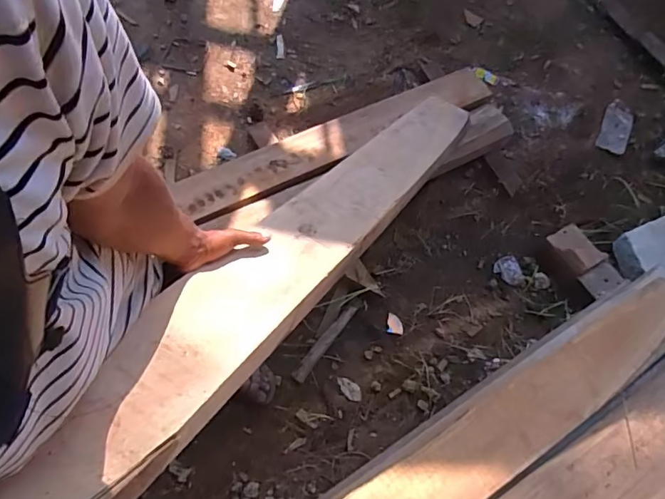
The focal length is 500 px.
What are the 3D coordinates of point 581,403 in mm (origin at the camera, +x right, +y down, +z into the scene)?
(518, 320, 1048)

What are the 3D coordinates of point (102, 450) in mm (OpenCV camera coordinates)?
(-225, 196, 491)

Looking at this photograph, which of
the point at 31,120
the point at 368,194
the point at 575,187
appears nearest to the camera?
the point at 31,120

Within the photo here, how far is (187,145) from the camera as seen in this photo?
1610 millimetres

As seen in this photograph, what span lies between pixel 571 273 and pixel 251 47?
129.4 centimetres

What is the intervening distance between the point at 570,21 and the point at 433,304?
129.7 cm

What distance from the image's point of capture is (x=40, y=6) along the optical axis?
18.6cm

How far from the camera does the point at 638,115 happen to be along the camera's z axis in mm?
1757

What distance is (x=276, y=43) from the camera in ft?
5.998

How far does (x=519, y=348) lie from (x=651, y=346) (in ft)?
1.103

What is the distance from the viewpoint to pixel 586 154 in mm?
1672

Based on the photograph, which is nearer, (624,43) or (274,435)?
(274,435)

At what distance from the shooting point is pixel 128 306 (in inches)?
23.36

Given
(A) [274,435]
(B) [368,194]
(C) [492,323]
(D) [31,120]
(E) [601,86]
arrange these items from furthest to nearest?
(E) [601,86] > (C) [492,323] > (A) [274,435] > (B) [368,194] > (D) [31,120]

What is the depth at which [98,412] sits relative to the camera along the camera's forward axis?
51.7 cm

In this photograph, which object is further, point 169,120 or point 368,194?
point 169,120

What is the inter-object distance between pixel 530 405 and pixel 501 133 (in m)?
0.911

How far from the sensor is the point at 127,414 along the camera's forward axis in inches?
20.60

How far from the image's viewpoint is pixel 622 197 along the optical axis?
1587mm

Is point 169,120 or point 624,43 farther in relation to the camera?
point 624,43

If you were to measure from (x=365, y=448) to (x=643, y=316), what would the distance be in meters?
0.719

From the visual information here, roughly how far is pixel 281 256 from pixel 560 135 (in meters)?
1.312

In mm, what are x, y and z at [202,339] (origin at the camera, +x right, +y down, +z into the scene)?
(-159, 111, 618)
